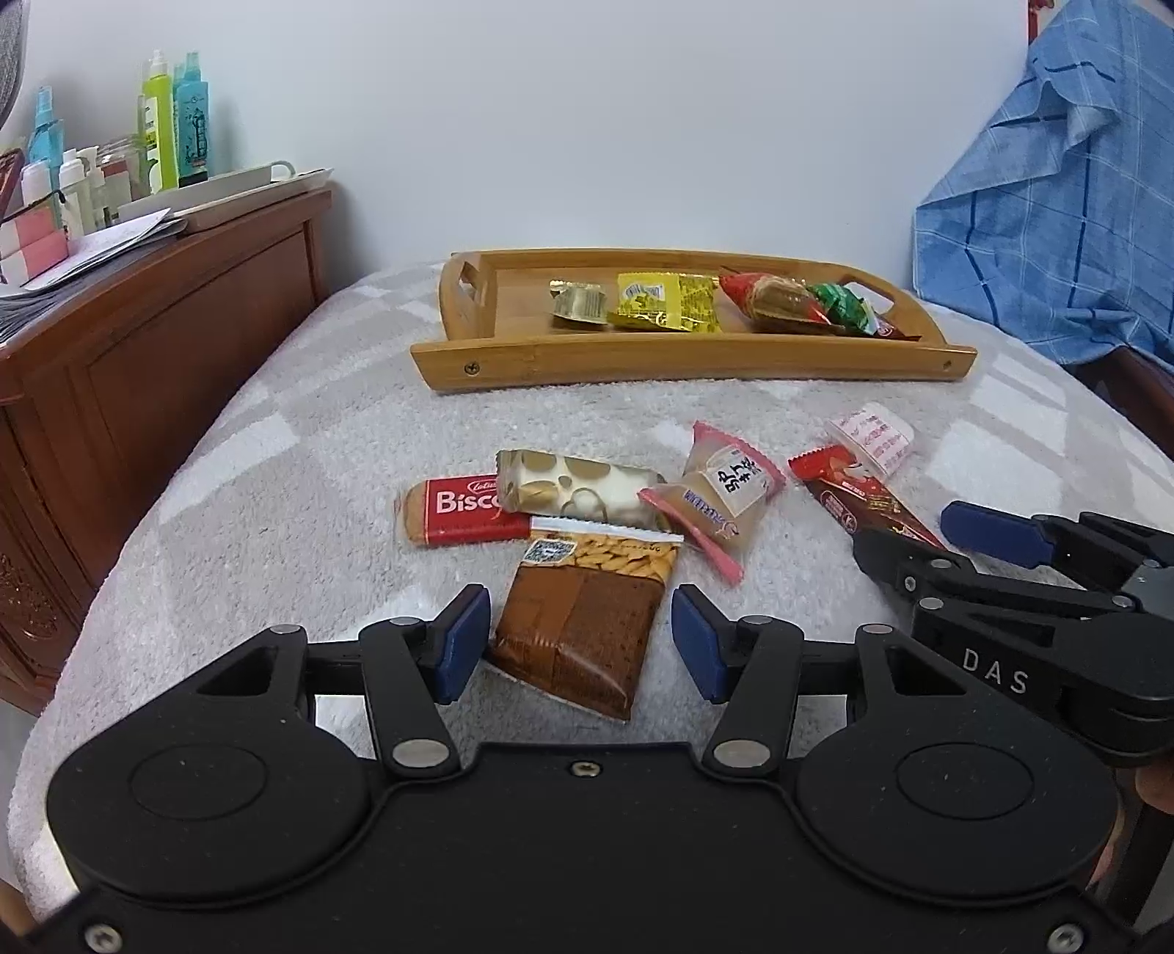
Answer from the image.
(1) In this image, is the brown snack bar located at <584, 624> narrower than 7.5 cm?
Solution: yep
(2) Identify the one closer to the camera: the brown snack bar located at <584, 624> or the grey checked blanket located at <243, 470>. Answer in a sentence.
Solution: The brown snack bar is closest.
(3) Of the two, the wooden tray located at <690, 360> and the red chocolate bar located at <852, 492>, which is closest to the camera? Tell me briefly.
Solution: The red chocolate bar, by the look of it.
